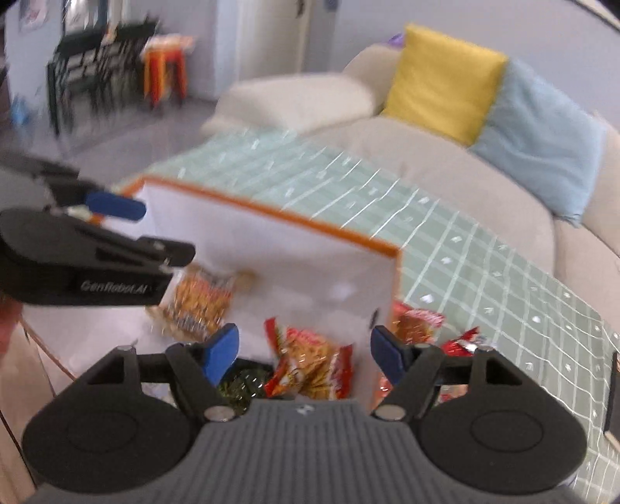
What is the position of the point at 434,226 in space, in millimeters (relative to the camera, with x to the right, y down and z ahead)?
(232, -64, 488)

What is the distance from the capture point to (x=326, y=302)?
325 mm

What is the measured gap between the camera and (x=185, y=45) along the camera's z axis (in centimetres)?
166.5

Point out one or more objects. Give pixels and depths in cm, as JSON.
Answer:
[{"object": "green checked table", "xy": [503, 271], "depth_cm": 42.9}]

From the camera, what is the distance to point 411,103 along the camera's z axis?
0.88m

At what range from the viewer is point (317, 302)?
32.9cm

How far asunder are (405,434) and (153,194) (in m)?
0.35

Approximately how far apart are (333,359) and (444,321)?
186 mm

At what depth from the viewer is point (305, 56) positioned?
7.773 feet

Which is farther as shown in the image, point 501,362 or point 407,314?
point 407,314

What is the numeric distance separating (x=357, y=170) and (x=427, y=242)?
234 millimetres

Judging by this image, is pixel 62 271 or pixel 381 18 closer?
pixel 62 271

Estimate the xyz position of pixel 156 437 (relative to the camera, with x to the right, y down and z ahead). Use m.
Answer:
(-0.029, 0.034, 0.044)

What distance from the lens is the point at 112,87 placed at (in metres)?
2.06

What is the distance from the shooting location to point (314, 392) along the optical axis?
0.737ft

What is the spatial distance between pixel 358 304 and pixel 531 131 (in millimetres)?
840

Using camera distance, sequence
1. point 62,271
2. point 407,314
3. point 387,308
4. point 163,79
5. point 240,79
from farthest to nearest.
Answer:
point 240,79 > point 163,79 > point 407,314 > point 387,308 > point 62,271

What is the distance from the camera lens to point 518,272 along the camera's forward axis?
1.425 ft
